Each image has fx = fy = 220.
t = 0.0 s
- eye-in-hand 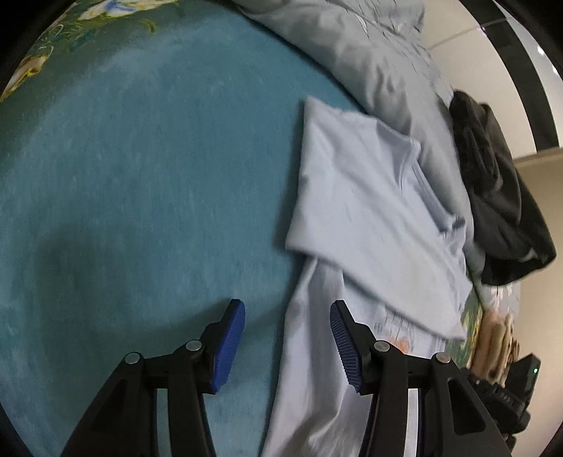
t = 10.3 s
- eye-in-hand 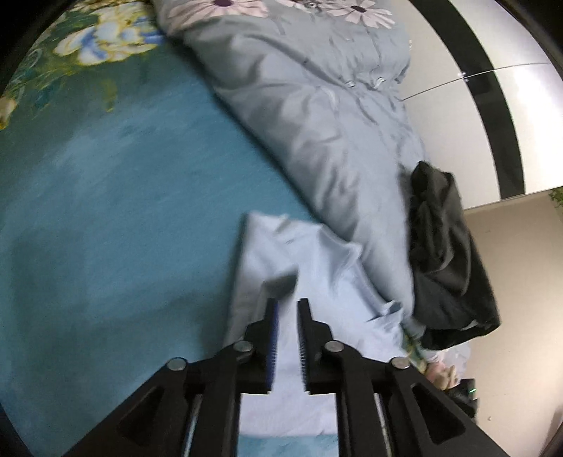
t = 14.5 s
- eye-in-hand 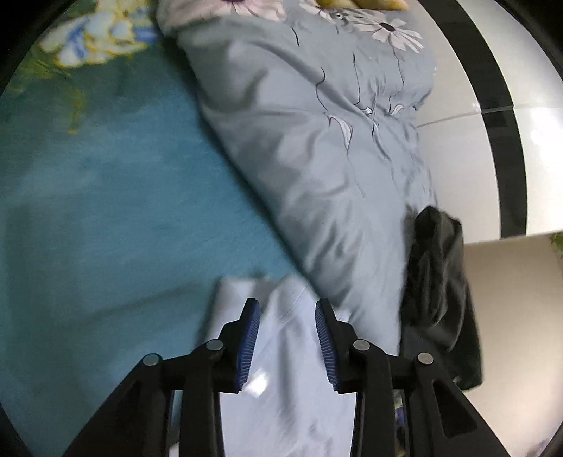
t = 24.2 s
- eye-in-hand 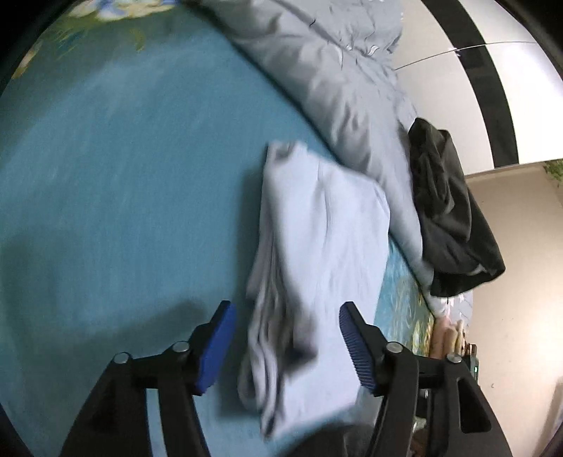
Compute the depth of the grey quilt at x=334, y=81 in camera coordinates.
203 mm
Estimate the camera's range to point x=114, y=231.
102 mm
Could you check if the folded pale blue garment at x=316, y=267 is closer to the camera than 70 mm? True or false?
false
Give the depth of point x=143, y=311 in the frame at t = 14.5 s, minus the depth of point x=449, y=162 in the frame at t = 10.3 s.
-1079 mm
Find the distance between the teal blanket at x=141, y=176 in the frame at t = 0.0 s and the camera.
117 mm
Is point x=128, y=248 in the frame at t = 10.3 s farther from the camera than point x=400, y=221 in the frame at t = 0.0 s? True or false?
false
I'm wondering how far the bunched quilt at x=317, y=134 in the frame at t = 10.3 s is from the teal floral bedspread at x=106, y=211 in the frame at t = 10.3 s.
213 mm
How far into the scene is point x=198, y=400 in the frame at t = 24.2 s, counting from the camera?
116 mm
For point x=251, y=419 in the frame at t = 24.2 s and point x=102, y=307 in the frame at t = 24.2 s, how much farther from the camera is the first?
49 mm
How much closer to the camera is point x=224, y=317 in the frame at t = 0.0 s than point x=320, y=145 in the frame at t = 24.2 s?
149 mm
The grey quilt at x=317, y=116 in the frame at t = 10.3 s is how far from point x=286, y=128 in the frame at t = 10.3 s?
41 mm
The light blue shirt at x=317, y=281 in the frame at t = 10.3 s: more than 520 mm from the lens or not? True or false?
false
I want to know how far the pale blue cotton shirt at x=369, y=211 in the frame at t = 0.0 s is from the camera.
193 mm
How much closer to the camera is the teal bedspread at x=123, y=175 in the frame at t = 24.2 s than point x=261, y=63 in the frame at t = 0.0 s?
63 mm
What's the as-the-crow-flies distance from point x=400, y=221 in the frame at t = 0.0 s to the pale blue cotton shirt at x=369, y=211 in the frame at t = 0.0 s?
52 mm
